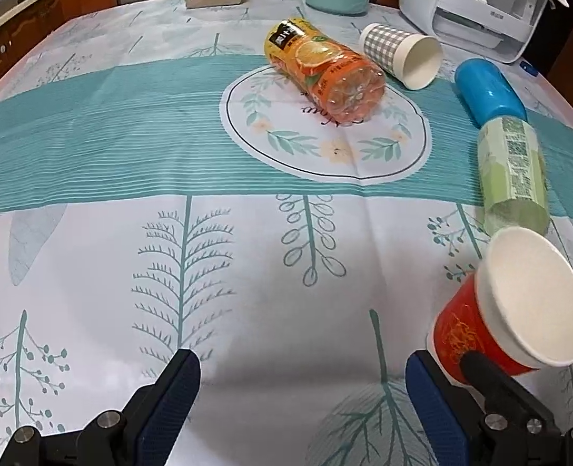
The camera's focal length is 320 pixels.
1. is the surface at [407, 204] further away than 10 cm from cam
(Y/N)
Y
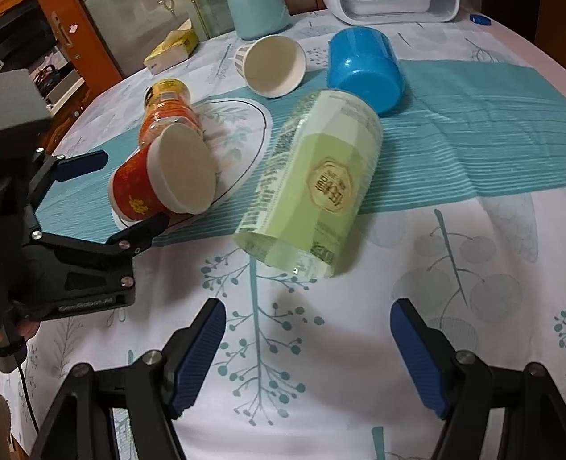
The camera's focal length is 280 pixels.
2. is the surface at [443, 276] further away than 30 cm from cam
(Y/N)
N
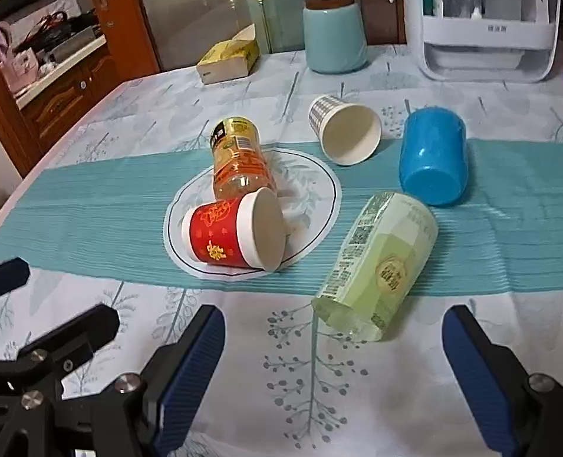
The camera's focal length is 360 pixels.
3. is the surface at [460, 62] further away than 20 cm from cam
(Y/N)
Y
